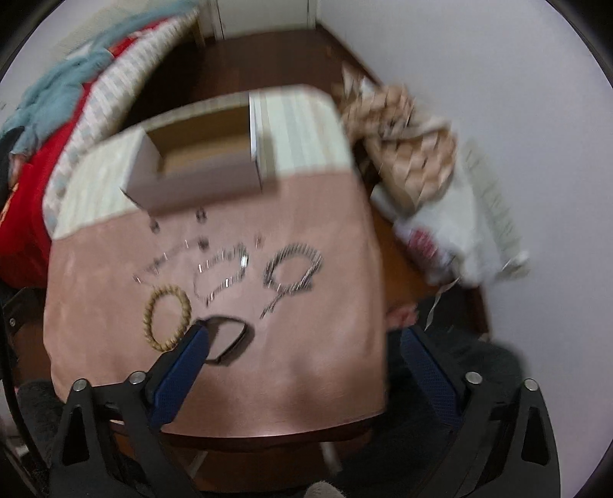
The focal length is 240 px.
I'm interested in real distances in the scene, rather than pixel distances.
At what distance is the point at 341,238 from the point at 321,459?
2.305ft

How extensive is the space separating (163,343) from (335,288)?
0.217m

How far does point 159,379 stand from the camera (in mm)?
65

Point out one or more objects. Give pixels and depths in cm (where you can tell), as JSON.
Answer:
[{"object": "patterned cloth", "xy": [402, 126], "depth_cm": 59.9}, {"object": "black band", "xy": [230, 341]}, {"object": "tan beaded bracelet", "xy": [151, 307]}, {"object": "white bag", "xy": [459, 238], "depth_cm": 53.6}, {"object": "thick silver bracelet", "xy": [292, 269]}]

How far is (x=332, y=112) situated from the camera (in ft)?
1.105

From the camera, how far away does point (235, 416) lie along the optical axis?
0.708 feet

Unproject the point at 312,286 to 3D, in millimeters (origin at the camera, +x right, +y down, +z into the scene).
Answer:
(8, 29, 262)

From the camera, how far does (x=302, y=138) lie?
322mm

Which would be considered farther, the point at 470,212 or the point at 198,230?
the point at 470,212

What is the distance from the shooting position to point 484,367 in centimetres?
18.0

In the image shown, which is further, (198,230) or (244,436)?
(198,230)

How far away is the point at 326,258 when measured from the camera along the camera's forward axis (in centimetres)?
27.1

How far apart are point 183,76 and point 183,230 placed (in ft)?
5.203

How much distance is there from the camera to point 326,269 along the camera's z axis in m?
0.268

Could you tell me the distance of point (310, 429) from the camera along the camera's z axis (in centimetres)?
21.4

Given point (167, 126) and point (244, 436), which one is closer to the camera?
point (244, 436)

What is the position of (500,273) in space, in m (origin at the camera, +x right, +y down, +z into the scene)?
(0.598, 0.041, 0.542)

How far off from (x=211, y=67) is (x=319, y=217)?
1629 millimetres
